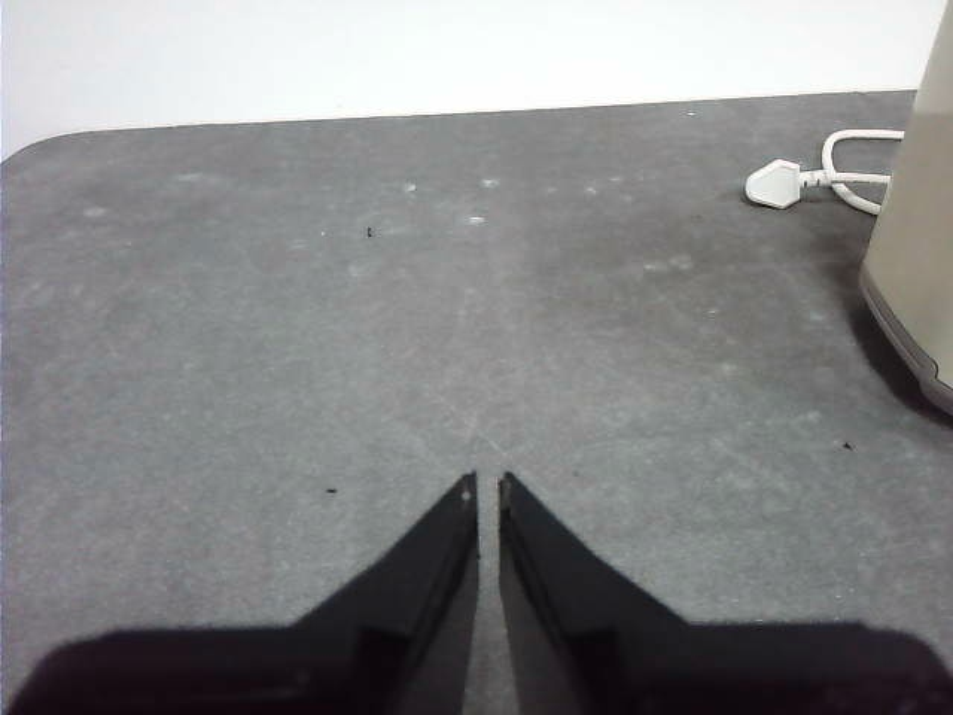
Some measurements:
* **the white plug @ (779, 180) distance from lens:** 0.489 meters
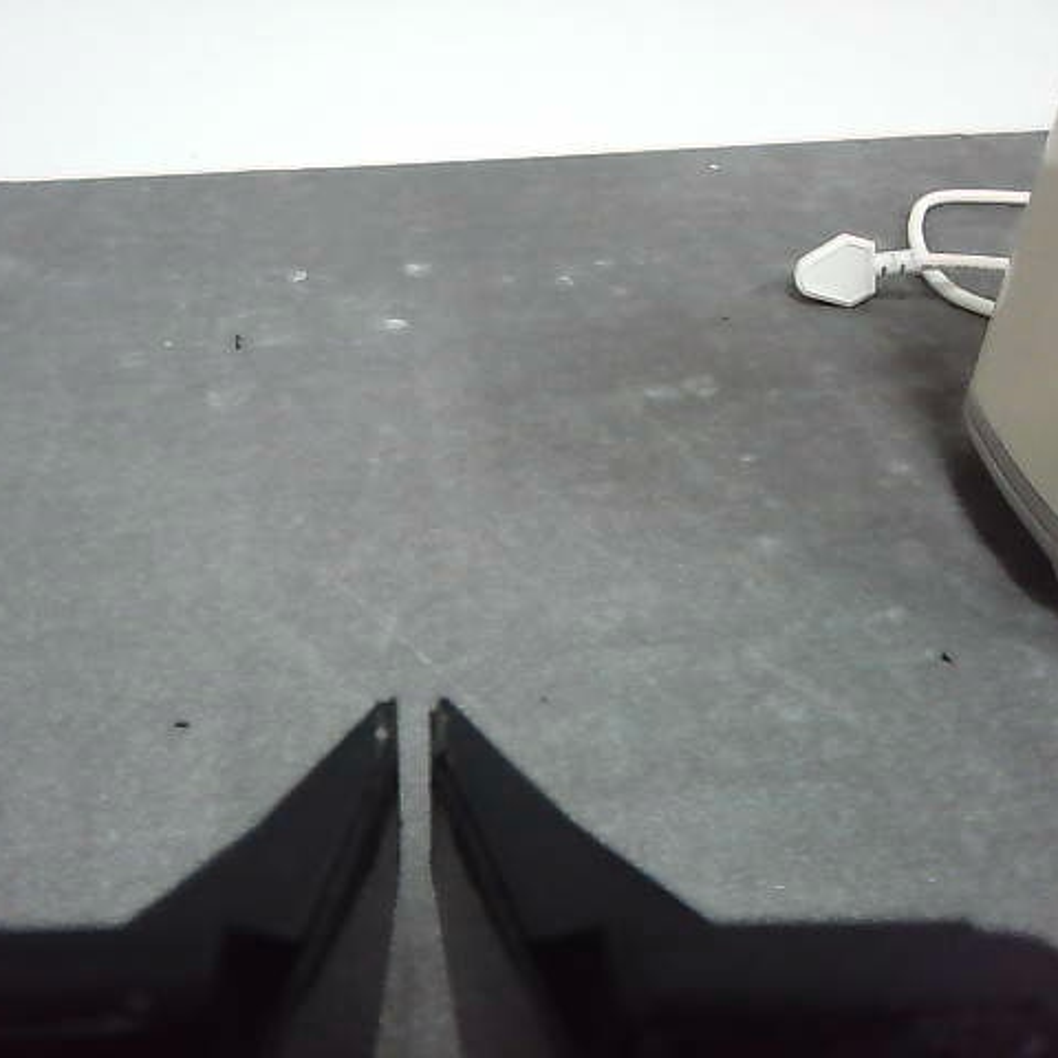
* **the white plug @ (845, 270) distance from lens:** 0.490 meters
